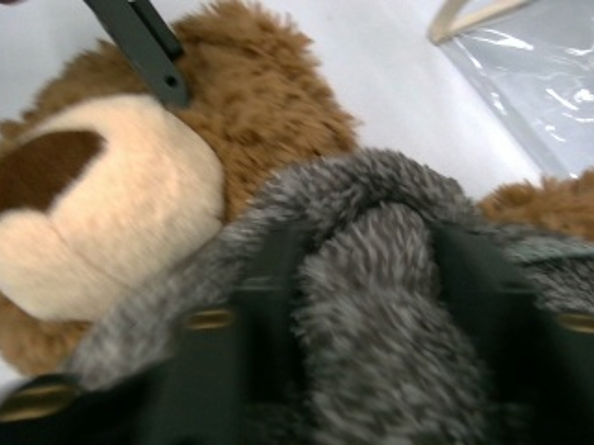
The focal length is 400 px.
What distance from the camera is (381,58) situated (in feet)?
0.812

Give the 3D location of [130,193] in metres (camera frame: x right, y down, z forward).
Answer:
(-0.037, -0.006, 0.093)

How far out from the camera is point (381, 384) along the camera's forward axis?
0.065 m

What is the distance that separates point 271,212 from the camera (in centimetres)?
9.1

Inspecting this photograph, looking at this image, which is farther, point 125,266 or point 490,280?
point 125,266

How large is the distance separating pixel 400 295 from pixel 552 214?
0.158 feet

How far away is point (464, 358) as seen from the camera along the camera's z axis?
0.068 meters

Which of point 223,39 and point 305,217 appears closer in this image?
point 305,217

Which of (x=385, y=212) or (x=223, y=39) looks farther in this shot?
(x=223, y=39)

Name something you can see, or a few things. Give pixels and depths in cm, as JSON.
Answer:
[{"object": "grey garment", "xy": [364, 279], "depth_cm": 8.0}, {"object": "muzzle", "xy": [93, 214], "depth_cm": 9.0}]

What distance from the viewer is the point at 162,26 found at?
11.7 cm

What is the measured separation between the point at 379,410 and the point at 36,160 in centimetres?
9.2

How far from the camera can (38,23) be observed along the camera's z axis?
0.965 feet

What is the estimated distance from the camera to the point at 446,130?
0.220 meters

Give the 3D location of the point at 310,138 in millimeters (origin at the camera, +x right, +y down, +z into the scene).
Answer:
(4, -25, 121)

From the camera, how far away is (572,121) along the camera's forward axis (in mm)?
212

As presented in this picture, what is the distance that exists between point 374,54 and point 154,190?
200mm

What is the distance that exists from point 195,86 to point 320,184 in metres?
0.056
